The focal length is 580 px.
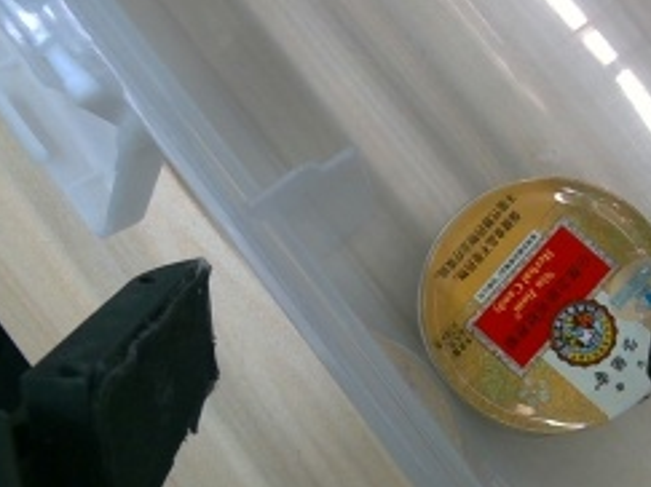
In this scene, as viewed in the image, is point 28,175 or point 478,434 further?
point 28,175

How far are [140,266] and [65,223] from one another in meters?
0.029

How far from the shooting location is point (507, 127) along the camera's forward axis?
0.593 ft

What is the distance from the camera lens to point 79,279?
0.199 metres

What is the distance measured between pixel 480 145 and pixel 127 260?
12.0cm

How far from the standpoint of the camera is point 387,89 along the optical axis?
187 mm

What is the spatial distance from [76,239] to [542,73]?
16.0 centimetres

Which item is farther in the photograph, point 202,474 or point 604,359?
point 202,474

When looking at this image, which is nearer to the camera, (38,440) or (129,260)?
(38,440)

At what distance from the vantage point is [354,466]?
7.16 inches

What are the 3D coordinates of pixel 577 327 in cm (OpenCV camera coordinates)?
(6.7, 2.2, 14.8)

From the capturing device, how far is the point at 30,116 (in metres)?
0.144

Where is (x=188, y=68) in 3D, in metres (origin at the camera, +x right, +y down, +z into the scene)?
(-0.044, -0.057, 0.195)

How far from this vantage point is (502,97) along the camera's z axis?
0.182m

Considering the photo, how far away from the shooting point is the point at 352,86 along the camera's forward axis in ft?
0.617

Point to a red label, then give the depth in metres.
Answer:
(545, 303), 0.149 metres

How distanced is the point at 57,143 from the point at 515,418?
0.131m

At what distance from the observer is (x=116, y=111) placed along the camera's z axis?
0.310 ft
